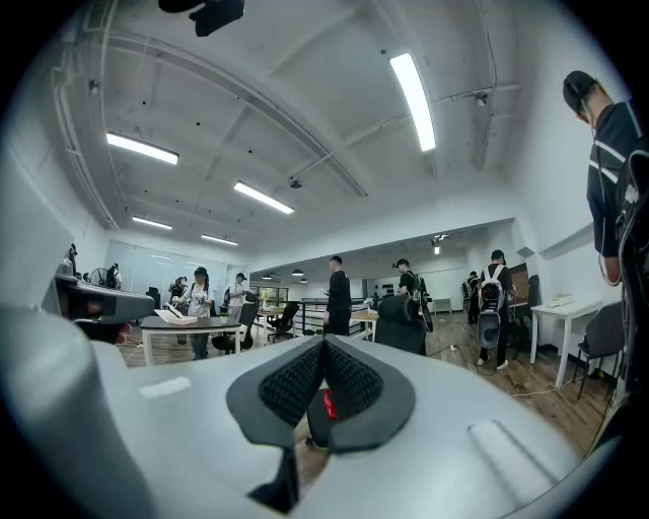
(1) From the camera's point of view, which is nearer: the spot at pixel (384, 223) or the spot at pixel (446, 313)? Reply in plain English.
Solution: Looking at the spot at pixel (384, 223) and the spot at pixel (446, 313), what sits nearer the lens is the spot at pixel (384, 223).
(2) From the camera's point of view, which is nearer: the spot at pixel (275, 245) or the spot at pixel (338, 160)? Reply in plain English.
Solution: Looking at the spot at pixel (275, 245) and the spot at pixel (338, 160), what sits nearer the lens is the spot at pixel (338, 160).
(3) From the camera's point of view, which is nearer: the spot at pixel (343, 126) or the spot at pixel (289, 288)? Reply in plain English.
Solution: Looking at the spot at pixel (343, 126) and the spot at pixel (289, 288), what sits nearer the lens is the spot at pixel (343, 126).
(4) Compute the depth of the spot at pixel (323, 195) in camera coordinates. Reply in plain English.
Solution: The spot at pixel (323, 195) is at a depth of 3.61 meters.
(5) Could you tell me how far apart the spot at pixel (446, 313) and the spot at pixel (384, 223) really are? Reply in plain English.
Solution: distance from the spot at pixel (446, 313) to the spot at pixel (384, 223) is roughly 5.52 meters
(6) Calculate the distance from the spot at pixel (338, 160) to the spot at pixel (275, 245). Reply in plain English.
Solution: The actual distance between the spot at pixel (338, 160) and the spot at pixel (275, 245) is close to 3.73 meters.
